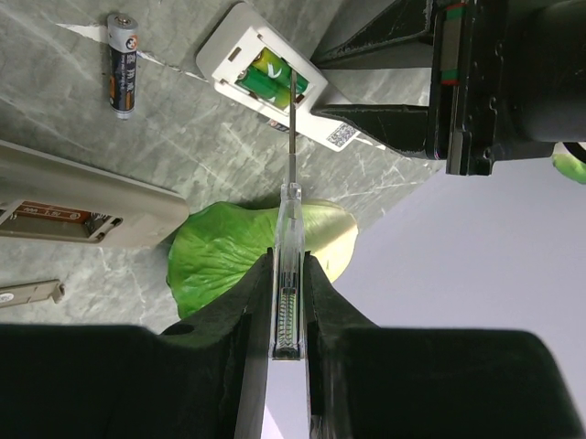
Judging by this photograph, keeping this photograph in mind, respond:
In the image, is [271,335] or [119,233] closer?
[271,335]

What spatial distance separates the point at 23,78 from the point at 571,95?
0.202 meters

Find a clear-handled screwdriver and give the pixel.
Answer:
(290,210)

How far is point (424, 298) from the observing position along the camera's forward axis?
2.224ft

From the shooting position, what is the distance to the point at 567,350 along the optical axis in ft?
1.818

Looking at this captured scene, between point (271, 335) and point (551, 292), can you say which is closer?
point (271, 335)

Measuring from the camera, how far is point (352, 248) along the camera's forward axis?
0.339 m

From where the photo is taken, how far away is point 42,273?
0.231 meters

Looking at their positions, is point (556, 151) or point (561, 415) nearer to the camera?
point (561, 415)

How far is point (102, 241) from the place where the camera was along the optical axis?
0.652 feet

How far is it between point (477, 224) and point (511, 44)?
1.791 feet

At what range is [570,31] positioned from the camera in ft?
0.429

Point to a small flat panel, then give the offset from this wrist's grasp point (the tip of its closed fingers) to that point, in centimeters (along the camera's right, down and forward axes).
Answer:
[31,294], offset (-17.5, 3.4, 9.1)

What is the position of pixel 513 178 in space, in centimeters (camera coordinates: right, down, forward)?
(36.1, -6.6, 60.4)

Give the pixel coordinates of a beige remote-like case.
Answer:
(81, 212)

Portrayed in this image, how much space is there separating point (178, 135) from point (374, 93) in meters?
0.160

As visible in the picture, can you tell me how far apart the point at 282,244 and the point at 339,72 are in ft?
0.467

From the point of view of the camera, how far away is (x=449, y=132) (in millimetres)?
156

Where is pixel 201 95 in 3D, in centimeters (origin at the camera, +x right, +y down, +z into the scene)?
(-5.0, -6.3, 18.5)

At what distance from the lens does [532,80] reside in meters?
0.142
